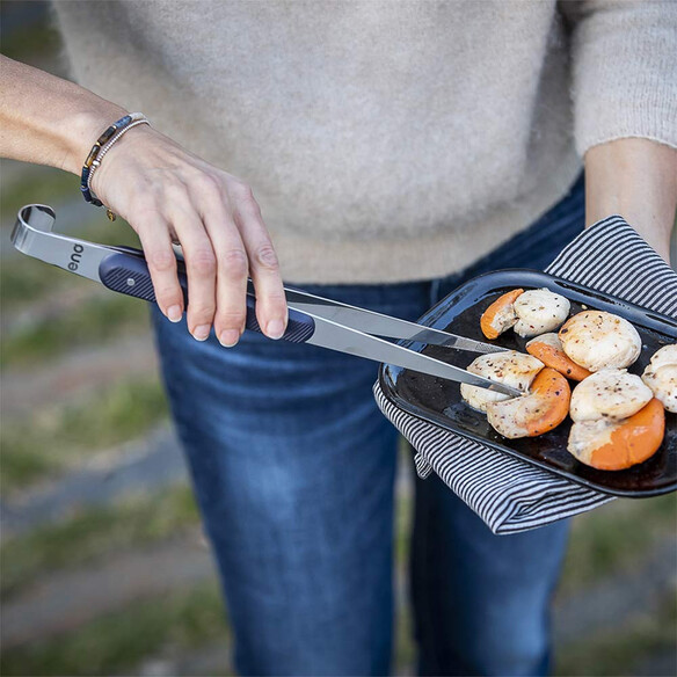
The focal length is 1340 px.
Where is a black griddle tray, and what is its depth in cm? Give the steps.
Location: (551, 443)
Endpoints: (402, 341), (676, 443)
Size in pixels = √((676 − 402)² + (443 − 341)²) = 292 px
Physical size ≈ 19.7 cm
Depth = focal length × physical size / size in pixels = 1340 × 19.7 / 292 = 90.4 cm
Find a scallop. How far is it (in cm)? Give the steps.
Location: (619, 438)
Endpoints: (569, 452), (664, 426)
Size in pixels = √((664 − 569)² + (452 − 426)²) = 98 px
Physical size ≈ 6.2 cm
Depth = focal length × physical size / size in pixels = 1340 × 6.2 / 98 = 84.8 cm
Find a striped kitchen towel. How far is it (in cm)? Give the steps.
Location: (509, 474)
Endpoints: (470, 507), (639, 238)
Size in pixels = √((639 − 470)² + (507 − 238)²) = 318 px
Physical size ≈ 20.7 cm
Depth = focal length × physical size / size in pixels = 1340 × 20.7 / 318 = 87.2 cm
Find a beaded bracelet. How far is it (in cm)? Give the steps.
Location: (101, 153)
Endpoints: (85, 201), (130, 113)
Size in pixels = √((130 − 85)² + (201 − 113)²) = 99 px
Physical size ≈ 6.3 cm
Depth = focal length × physical size / size in pixels = 1340 × 6.3 / 99 = 85.3 cm
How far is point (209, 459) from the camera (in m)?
1.158
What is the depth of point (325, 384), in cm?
109.9
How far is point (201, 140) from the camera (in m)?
1.040
